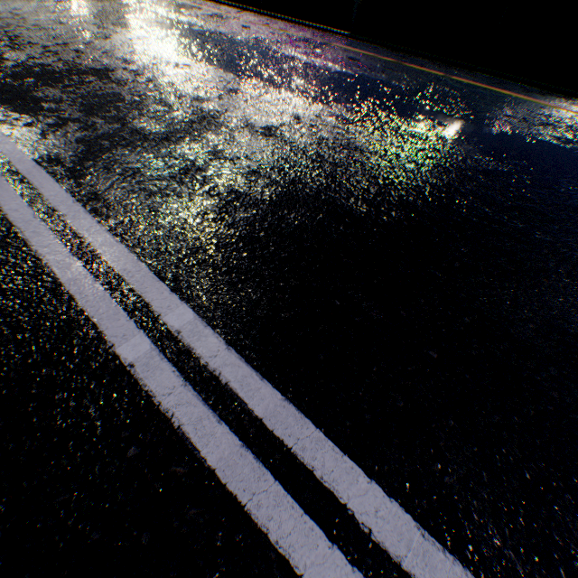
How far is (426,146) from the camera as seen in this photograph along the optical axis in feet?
10.1

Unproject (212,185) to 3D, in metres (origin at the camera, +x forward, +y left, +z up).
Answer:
(2.32, 0.61, 0.83)

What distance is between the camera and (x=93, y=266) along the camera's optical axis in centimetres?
170

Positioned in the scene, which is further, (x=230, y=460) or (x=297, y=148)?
(x=297, y=148)

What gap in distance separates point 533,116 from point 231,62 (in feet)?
14.6

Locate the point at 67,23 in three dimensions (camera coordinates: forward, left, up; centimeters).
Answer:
(538, 413, 494)

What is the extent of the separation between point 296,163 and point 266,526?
259 cm

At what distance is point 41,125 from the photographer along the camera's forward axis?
2771 millimetres

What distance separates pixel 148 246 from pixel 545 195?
334cm

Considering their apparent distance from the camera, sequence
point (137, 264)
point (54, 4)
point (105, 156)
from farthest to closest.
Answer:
point (54, 4), point (105, 156), point (137, 264)

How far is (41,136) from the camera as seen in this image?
8.63 ft

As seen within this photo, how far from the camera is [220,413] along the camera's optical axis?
1.23 metres

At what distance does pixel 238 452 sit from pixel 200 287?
0.89 metres

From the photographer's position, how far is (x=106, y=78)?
3.71m

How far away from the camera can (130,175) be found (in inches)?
91.7

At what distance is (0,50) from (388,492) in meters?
6.84

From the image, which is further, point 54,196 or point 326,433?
point 54,196

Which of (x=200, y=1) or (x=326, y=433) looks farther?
(x=200, y=1)

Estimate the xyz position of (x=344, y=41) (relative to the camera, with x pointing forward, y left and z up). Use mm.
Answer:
(6109, -1174, 5222)

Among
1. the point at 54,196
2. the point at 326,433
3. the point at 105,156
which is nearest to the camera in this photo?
the point at 326,433

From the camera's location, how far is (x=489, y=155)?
3053 mm

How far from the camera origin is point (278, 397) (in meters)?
1.29

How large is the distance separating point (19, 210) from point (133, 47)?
4418mm
